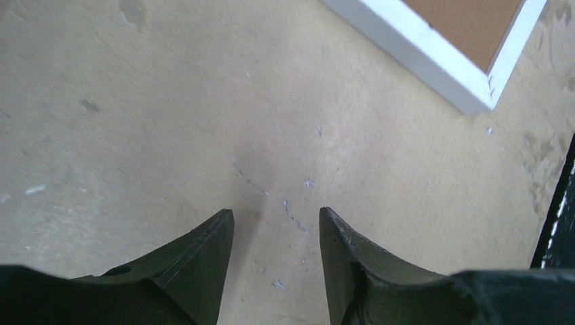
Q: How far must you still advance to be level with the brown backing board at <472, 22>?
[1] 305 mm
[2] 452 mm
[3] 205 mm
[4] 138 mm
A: 4
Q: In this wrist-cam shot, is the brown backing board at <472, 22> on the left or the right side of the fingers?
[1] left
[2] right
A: 2
